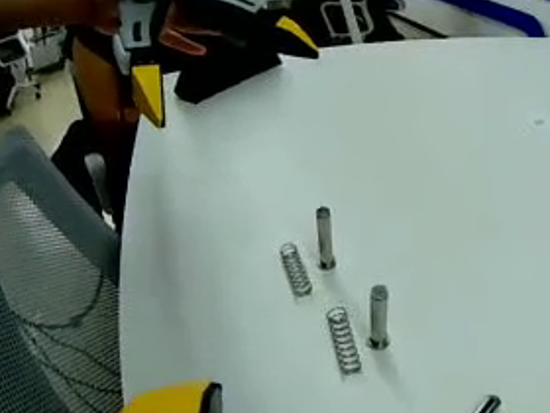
<question>Let me know the depth of the spot at pixel (466, 101).
A) 61 centimetres
B) 91 centimetres</question>
<answer>A</answer>
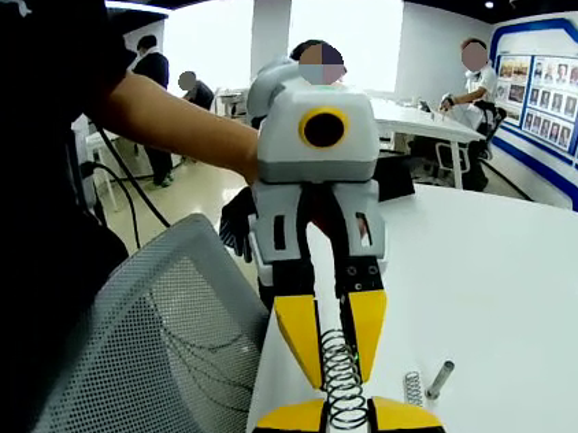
<question>Let me know the depth of the spot at pixel (540, 165).
A) 230 centimetres
B) 111 centimetres</question>
<answer>A</answer>
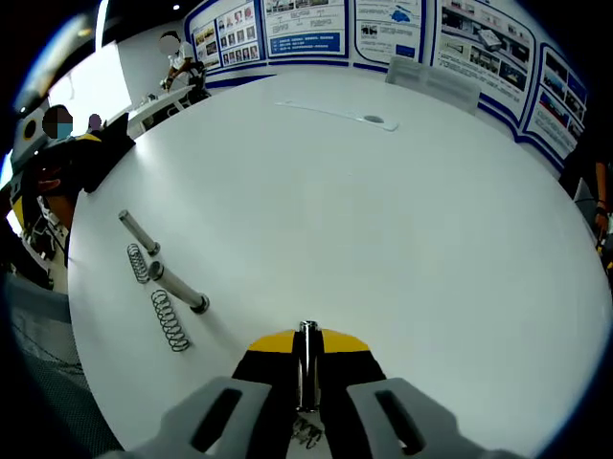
<question>Let me know the depth of the spot at pixel (207, 360).
A) 7 centimetres
B) 11 centimetres
C) 27 centimetres
D) 17 centimetres</question>
<answer>B</answer>
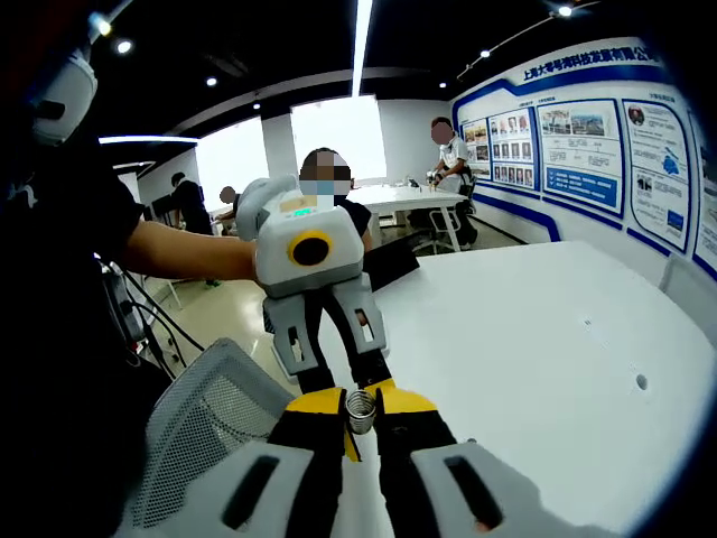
<question>Let me know the depth of the spot at pixel (517, 126).
A) 117 centimetres
B) 369 centimetres
C) 208 centimetres</question>
<answer>C</answer>
